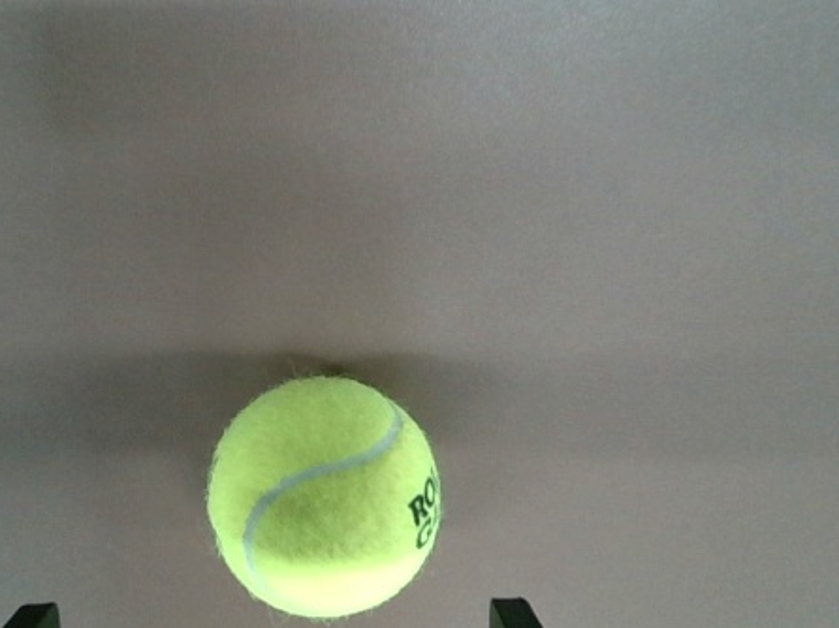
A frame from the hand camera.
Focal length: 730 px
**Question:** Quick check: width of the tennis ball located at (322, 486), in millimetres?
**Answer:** The tennis ball located at (322, 486) is approximately 63 millimetres in width.

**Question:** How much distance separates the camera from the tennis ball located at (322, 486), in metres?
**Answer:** Relative to the camera, the tennis ball located at (322, 486) sits at a depth of 0.187 metres.

